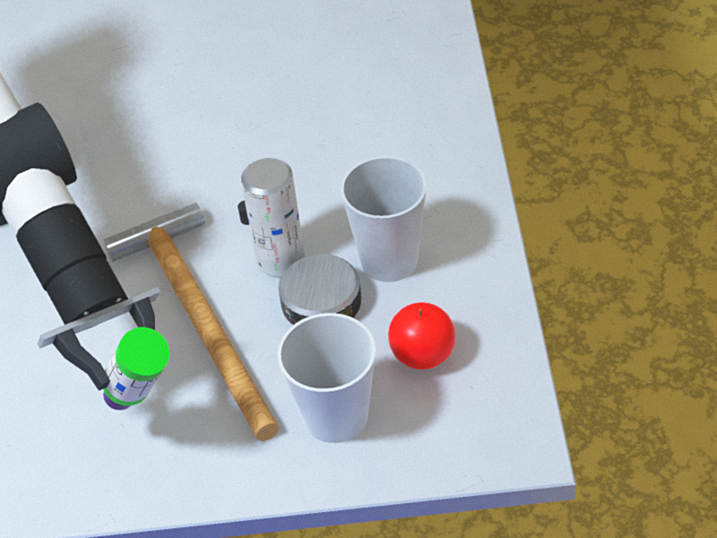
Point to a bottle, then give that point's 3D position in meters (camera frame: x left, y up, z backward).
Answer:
(134, 368), at (0.196, -0.087, -1.217)

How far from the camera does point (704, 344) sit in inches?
92.54

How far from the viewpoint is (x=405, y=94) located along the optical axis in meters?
1.669

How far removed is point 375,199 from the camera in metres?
1.473

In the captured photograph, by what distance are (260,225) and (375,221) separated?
12.5cm

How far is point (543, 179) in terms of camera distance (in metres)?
2.630

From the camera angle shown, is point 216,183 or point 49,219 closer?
point 49,219

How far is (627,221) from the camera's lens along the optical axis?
8.354ft

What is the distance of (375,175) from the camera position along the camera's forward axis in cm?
145.2

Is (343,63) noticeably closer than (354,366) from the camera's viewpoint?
No

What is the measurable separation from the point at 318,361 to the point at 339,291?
0.100 m

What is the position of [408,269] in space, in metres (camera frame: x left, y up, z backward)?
(-0.053, 0.000, -1.471)

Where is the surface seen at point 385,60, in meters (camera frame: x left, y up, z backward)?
(-0.034, 0.257, -1.713)

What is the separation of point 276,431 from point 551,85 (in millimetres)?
1611

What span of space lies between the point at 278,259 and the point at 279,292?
4.6 centimetres

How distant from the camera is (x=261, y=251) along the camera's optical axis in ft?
4.808

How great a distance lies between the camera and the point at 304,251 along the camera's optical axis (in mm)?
1499

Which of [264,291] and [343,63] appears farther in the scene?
[343,63]
